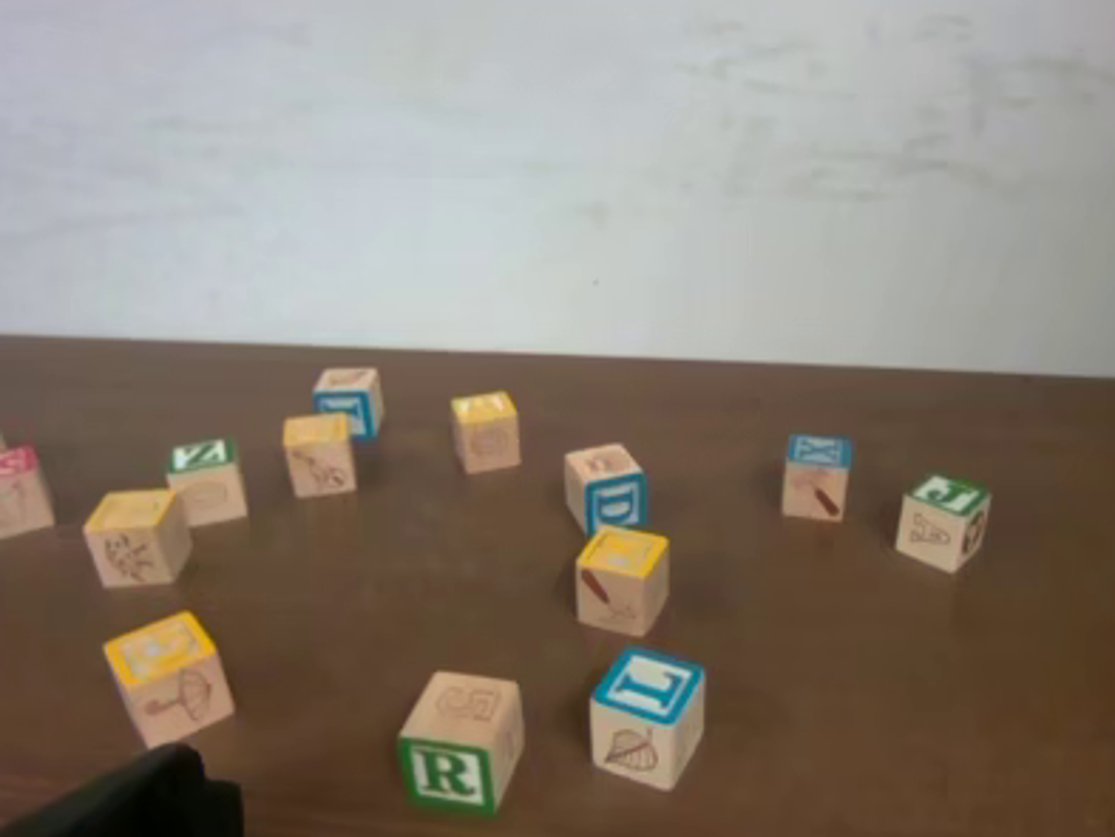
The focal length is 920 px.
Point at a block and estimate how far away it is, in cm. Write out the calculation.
Location: (463, 727)
Opposite edges: (451, 810), (471, 675)
Size in the image = √((471 − 451)² + (810 − 675)²) = 136 px
Real size ≈ 4.3 cm
Distance = focal length × real size / size in the image = 920 × 4.3 / 136 = 29.1 cm
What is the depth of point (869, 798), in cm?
30.8
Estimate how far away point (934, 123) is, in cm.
54.8
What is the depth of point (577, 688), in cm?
35.3
